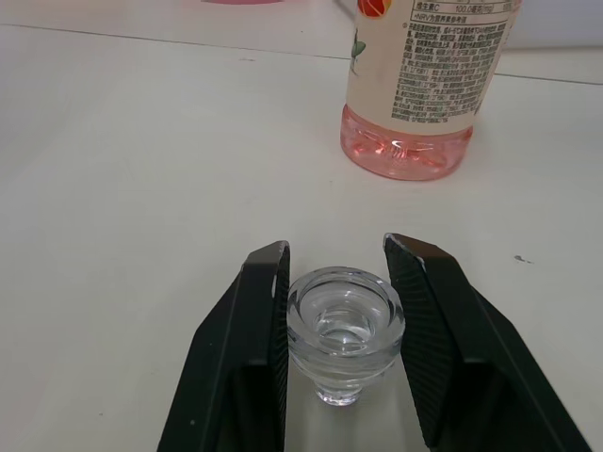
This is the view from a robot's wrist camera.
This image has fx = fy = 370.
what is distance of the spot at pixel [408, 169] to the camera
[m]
0.17 m.
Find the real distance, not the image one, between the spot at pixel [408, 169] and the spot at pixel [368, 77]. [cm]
5 cm.
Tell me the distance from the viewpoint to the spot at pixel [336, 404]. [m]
0.09 m.
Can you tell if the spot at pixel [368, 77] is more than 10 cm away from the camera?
Yes.
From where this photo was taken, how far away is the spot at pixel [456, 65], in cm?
14 cm.
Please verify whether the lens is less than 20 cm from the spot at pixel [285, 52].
No.
